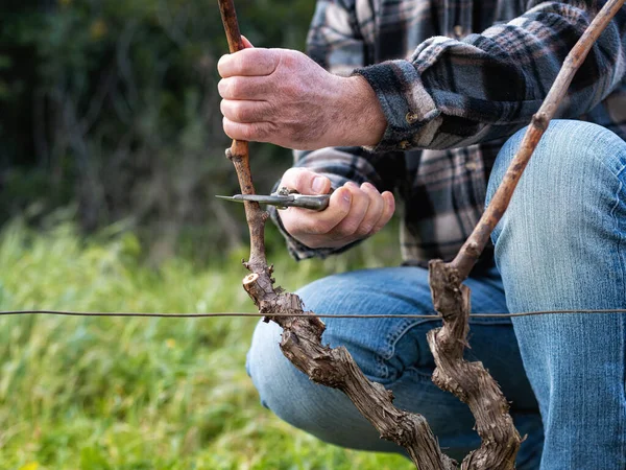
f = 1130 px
Q: Along the viewing direction, how far away is the pruning knife?
A: 1.25 metres.
Q: What's the depth to point [491, 118]?
A: 1.30 metres.
Q: How far away does point [533, 315] sit from the point where this was shot?
A: 1.24 metres.
Q: What's the distance from my viewpoint to point [570, 274]?
A: 1.21 metres.
